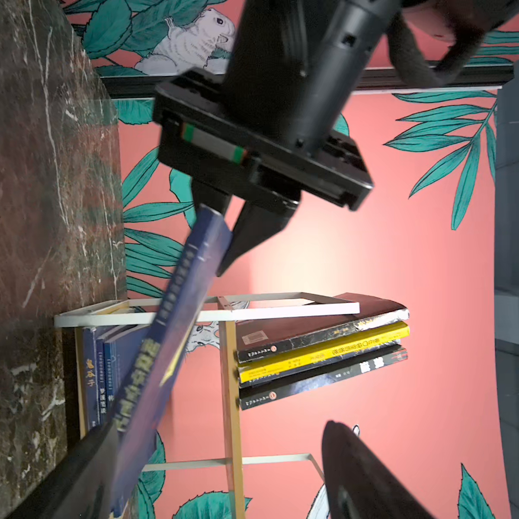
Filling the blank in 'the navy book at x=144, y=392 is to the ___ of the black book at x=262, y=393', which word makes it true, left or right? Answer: left
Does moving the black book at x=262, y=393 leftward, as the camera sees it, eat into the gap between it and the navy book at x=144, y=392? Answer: yes
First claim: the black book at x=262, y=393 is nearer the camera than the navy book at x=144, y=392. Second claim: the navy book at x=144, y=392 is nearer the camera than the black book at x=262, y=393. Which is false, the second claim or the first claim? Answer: the first claim
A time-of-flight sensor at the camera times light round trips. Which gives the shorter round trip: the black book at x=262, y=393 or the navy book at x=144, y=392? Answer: the navy book
